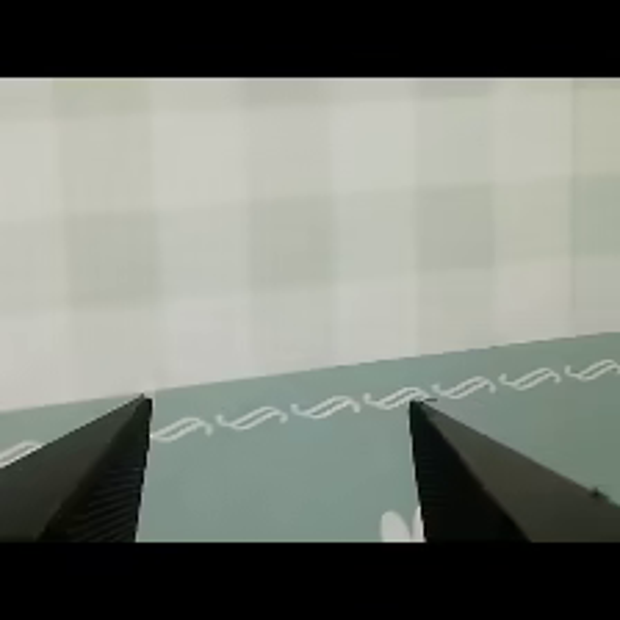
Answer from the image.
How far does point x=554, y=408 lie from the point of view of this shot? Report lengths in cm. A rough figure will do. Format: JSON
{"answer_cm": 33}

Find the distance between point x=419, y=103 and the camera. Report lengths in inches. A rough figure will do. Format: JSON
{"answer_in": 12}

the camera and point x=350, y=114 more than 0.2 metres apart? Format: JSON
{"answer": true}

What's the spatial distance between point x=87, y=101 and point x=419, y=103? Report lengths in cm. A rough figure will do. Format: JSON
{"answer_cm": 14}

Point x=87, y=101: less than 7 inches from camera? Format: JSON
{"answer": false}

